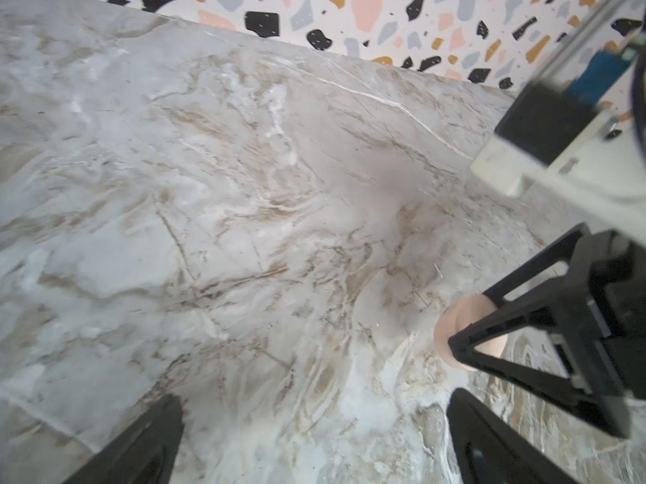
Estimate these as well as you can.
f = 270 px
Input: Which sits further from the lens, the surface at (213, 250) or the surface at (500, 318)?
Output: the surface at (213, 250)
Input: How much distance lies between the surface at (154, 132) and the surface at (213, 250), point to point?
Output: around 14 cm
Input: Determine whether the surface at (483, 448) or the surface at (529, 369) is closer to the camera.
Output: the surface at (483, 448)
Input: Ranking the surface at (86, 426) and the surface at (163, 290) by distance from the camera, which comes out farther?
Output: the surface at (163, 290)
